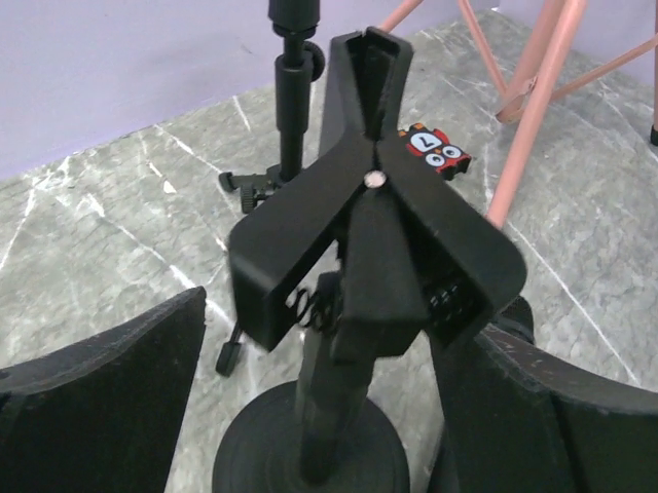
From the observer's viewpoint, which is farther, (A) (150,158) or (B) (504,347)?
(A) (150,158)

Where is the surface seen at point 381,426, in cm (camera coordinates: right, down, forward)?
(3.1, 10.5, 25.8)

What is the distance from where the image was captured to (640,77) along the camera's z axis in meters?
0.60

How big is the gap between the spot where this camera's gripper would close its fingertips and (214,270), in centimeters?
20.5

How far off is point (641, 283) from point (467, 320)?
1.211ft

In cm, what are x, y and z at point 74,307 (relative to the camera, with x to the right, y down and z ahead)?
(-17.6, 4.2, 30.7)

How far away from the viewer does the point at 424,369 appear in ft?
0.98

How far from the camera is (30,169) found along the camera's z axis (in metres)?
0.39

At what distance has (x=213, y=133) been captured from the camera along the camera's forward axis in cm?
44.2

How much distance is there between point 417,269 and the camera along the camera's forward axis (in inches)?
3.32

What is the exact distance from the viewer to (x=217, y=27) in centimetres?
43.6

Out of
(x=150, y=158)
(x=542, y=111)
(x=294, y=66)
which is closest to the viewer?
(x=294, y=66)

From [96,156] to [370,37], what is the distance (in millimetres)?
382

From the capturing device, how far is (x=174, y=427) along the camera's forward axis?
0.399 ft

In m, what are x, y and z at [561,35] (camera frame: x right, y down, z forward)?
(0.153, -0.139, 0.288)

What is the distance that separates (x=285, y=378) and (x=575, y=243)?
10.98 inches

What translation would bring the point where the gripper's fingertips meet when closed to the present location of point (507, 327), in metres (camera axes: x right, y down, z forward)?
(0.113, 0.031, 0.119)

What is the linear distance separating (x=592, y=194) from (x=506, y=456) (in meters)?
0.43

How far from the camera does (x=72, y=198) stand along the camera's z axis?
0.37m

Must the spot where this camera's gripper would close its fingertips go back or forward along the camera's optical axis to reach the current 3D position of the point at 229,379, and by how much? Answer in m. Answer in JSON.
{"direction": "forward", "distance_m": 0.135}

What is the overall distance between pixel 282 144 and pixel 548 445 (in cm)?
21.9

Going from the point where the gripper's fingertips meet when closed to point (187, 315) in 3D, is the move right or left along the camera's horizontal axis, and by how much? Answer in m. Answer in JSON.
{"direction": "left", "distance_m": 0.037}

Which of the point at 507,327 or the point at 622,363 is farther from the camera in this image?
the point at 622,363

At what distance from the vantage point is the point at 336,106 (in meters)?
0.10

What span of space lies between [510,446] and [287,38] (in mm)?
191

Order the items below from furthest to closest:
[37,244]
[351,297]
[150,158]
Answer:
[150,158]
[37,244]
[351,297]

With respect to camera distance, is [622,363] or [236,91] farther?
[236,91]
